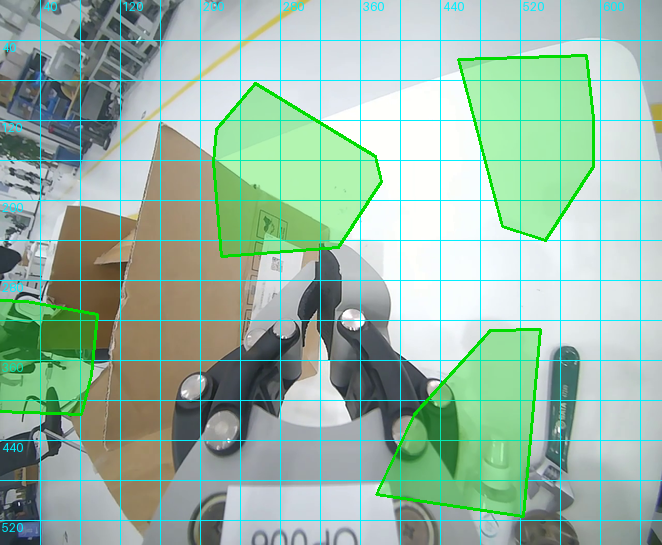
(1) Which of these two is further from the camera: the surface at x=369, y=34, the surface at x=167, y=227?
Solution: The surface at x=369, y=34 is further.
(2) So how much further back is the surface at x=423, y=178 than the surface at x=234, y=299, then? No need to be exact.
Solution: 3 inches more distance.
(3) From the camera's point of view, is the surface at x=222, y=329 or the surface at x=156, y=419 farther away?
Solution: The surface at x=222, y=329 is further.
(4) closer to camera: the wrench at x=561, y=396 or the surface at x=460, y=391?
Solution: The wrench at x=561, y=396 is nearer the lens.
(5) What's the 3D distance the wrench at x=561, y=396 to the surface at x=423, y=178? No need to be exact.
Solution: It's about 11 inches.
